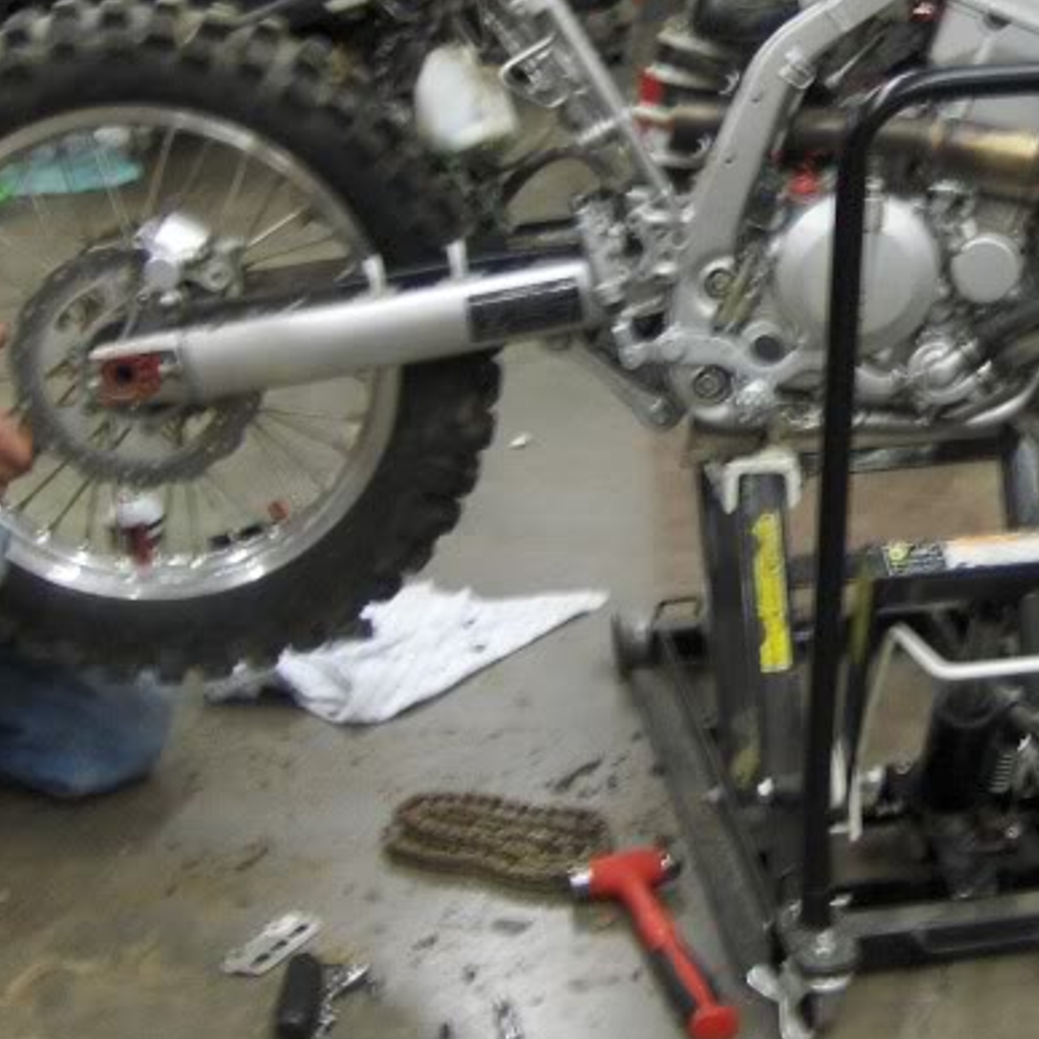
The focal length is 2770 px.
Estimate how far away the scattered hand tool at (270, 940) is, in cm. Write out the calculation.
Opposite edges: (228, 975), (315, 917)
Real size across the line of sight ≈ 9.4 cm
Size in pixels = √((315 − 228)² + (975 − 917)²) = 105 px
Distance = focal length × real size ÷ size in pixels = 2770 × 9.4 ÷ 105 = 248.0 cm
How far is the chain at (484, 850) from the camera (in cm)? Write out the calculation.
Opposite edges: (389, 821), (611, 850)
Real size across the line of sight ≈ 22.0 cm
Size in pixels = √((611 − 389)² + (850 − 821)²) = 224 px
Distance = focal length × real size ÷ size in pixels = 2770 × 22.0 ÷ 224 = 272.1 cm
